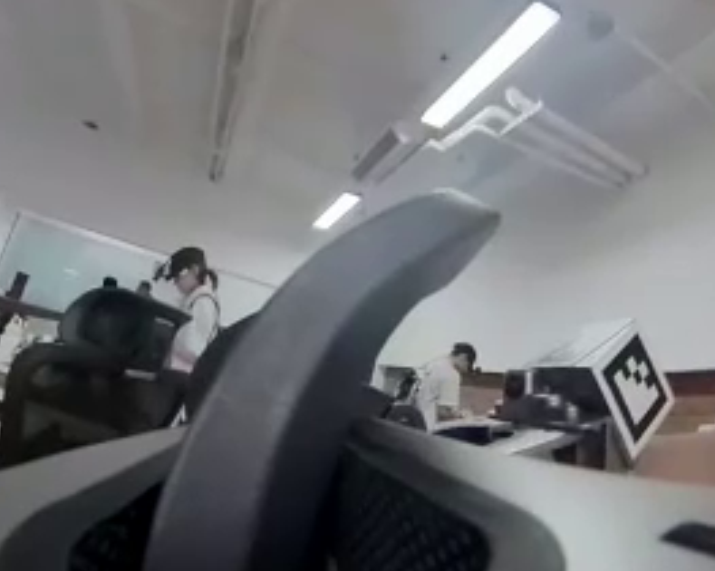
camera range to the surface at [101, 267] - 4.46m
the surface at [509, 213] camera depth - 3.93m
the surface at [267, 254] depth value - 5.43m
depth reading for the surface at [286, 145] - 4.17m
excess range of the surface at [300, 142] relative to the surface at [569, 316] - 1.03m
